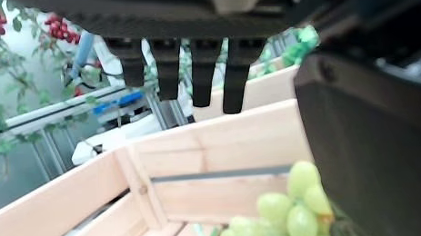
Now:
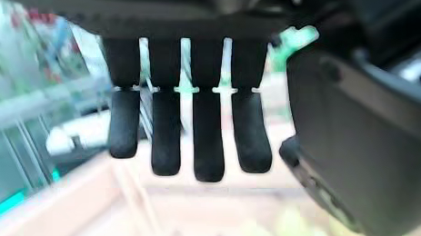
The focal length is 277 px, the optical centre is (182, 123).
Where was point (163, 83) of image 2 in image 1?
moved
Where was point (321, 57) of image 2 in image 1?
on the gripper
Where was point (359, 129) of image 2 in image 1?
on the gripper
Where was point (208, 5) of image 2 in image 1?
on the gripper
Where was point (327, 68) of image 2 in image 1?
on the gripper
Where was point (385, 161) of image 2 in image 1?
on the gripper
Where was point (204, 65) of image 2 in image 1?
on the gripper
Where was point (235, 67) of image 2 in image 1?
on the gripper
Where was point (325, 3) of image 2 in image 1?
on the gripper
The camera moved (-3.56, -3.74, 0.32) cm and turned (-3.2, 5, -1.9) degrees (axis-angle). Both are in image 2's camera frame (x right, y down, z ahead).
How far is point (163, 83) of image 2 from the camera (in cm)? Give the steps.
In image 1: it moved, so can't triangulate
Depth ≈ 12.6 cm
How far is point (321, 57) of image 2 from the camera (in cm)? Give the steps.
In image 1: it moves with the camera, so can't triangulate
Depth ≈ 6.7 cm
